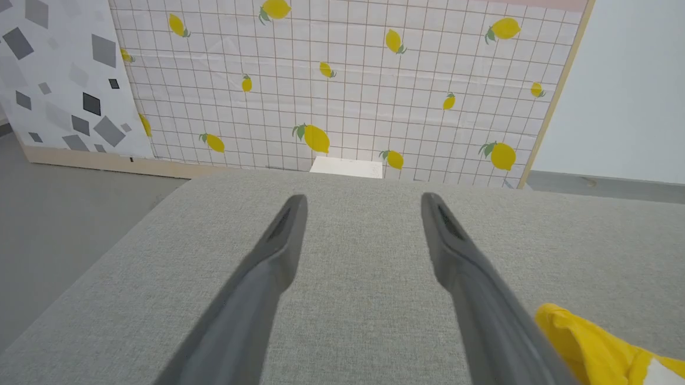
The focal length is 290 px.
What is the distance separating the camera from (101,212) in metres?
0.935

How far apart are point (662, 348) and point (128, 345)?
396mm

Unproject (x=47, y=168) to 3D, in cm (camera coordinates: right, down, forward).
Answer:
(-116.6, -9.2, 111.2)

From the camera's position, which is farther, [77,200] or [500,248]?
[77,200]

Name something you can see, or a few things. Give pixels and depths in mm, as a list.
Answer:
- wall [341, 81]: 810 mm

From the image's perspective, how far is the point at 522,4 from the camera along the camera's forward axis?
26.16 inches

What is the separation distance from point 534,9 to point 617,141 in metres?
0.687

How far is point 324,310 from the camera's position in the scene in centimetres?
22.9

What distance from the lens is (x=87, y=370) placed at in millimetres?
192

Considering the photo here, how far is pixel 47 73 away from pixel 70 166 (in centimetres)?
38.4

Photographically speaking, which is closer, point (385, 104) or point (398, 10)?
point (398, 10)

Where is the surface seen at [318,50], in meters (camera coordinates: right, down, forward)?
(-0.066, -0.390, 0.770)

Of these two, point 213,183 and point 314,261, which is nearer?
point 314,261

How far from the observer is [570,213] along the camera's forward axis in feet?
1.161

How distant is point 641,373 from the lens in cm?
15.2

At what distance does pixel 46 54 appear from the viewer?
0.847 metres

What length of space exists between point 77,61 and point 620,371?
4.254 feet

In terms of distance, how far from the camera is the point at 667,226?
0.339 meters
